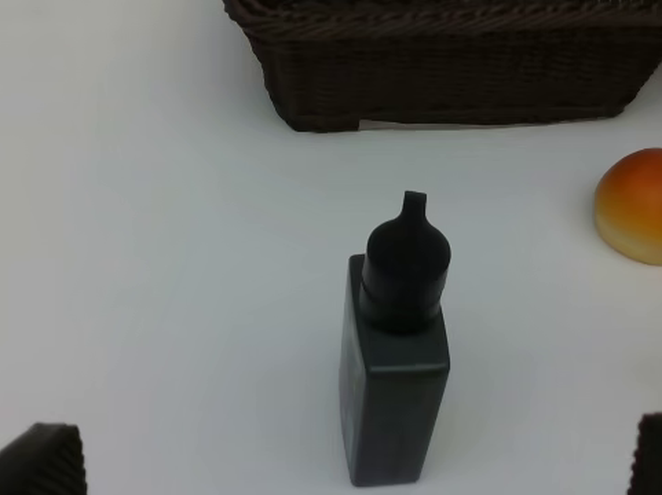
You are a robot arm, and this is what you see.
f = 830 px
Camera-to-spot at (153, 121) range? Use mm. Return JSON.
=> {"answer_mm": 534}
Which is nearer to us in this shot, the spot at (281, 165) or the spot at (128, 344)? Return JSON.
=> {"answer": "spot at (128, 344)"}
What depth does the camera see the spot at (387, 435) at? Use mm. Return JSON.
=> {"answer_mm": 335}
